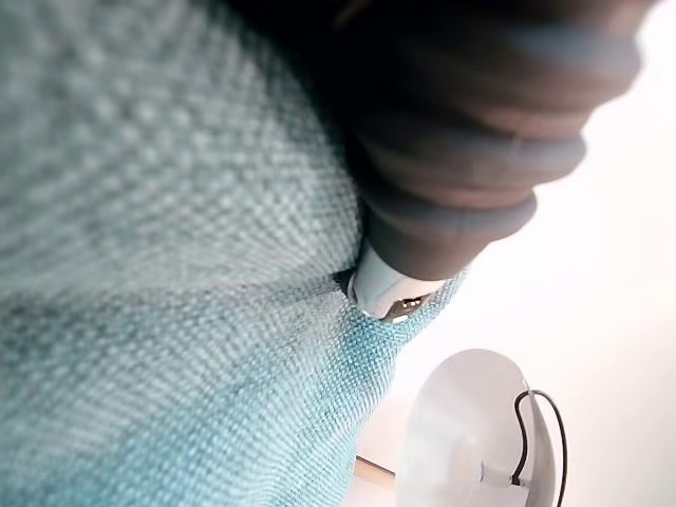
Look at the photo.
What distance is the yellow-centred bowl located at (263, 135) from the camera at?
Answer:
I don't see a yellow-centred bowl.
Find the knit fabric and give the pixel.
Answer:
(158, 264)
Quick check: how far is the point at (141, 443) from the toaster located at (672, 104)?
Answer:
I don't see a toaster.
